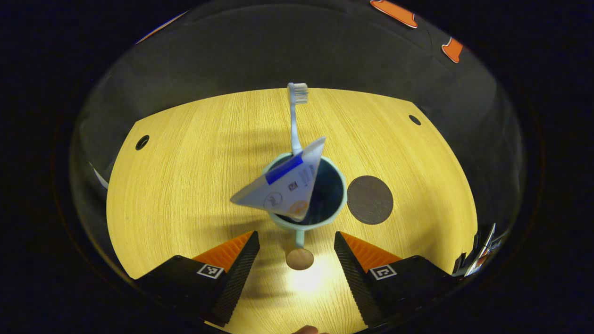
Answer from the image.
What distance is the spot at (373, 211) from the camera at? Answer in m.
~0.258 metres
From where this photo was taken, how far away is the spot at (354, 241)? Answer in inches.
~4.6 inches
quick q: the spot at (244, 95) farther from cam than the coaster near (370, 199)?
Yep
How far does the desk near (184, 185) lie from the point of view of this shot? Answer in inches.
~9.8 inches
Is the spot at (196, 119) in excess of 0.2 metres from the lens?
Yep
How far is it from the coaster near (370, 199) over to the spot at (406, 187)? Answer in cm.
~12.3 centimetres
